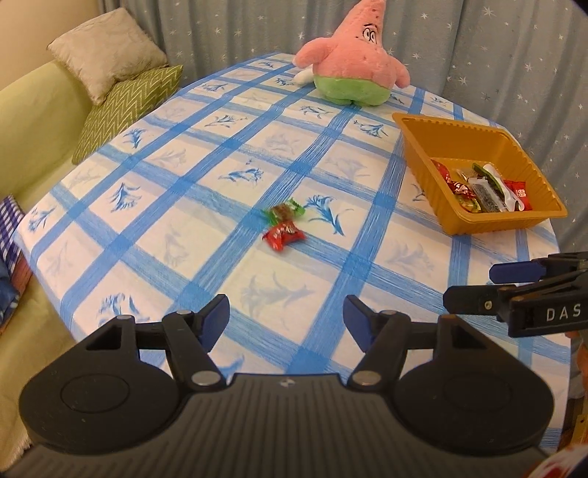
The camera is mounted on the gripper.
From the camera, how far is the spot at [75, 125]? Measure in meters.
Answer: 0.843 m.
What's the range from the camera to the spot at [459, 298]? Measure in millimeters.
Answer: 155 mm.
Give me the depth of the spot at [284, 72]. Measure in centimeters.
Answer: 61.4 cm.
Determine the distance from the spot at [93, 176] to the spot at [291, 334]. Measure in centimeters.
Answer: 37.1 cm.
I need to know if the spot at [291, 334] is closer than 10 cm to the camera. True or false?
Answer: False.
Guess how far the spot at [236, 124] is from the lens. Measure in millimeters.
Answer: 437 mm.
